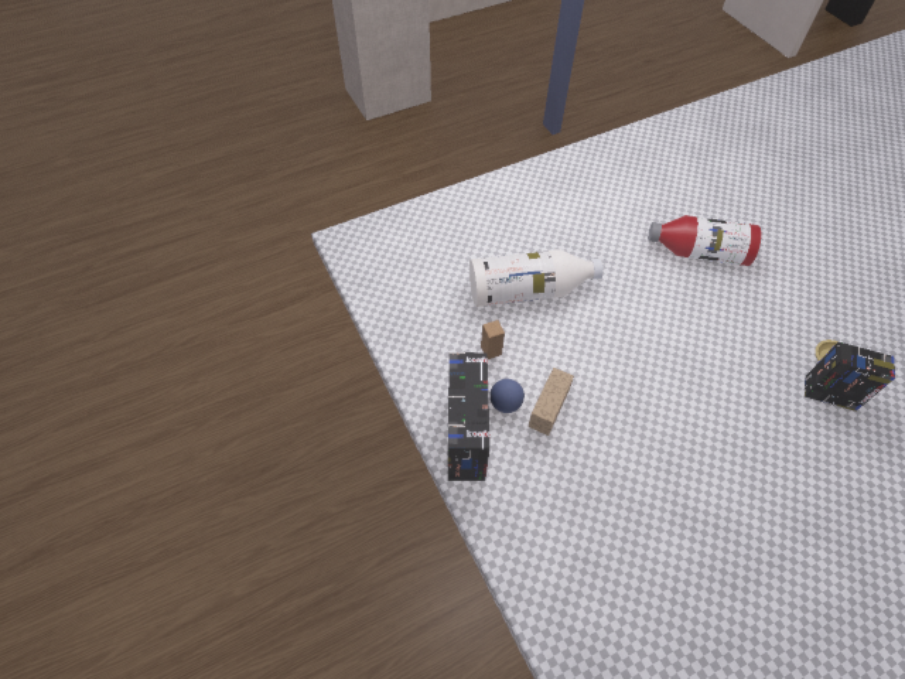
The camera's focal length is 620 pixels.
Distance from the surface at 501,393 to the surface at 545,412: 6.0 cm
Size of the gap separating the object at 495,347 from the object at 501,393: 5.0 cm
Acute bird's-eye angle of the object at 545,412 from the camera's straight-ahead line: 26 degrees
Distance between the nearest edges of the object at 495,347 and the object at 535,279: 5.0 cm
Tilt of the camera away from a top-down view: 34 degrees
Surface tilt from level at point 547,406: 0 degrees
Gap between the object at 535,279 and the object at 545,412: 12.4 cm
